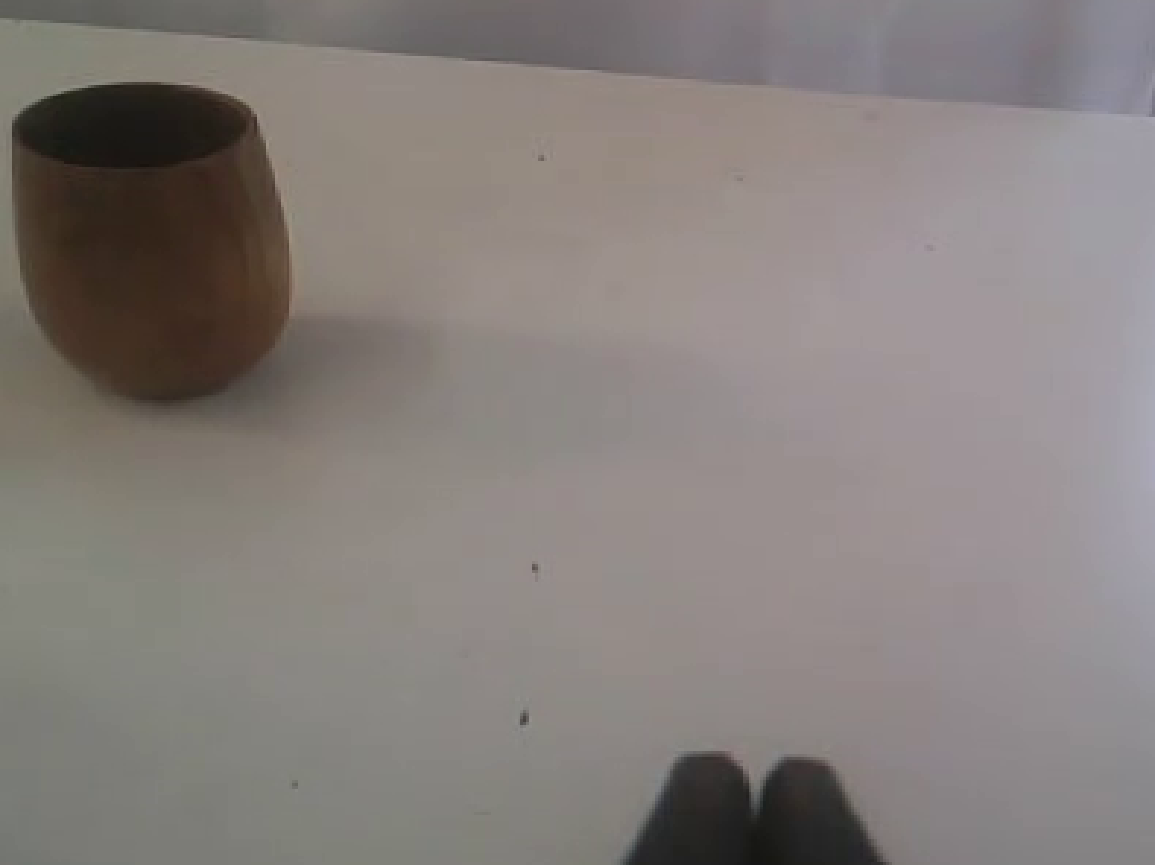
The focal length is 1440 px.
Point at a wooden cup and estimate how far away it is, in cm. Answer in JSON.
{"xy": [147, 208], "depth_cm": 39.7}
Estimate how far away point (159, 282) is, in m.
0.408
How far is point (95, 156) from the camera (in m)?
0.437
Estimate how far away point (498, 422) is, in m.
0.450
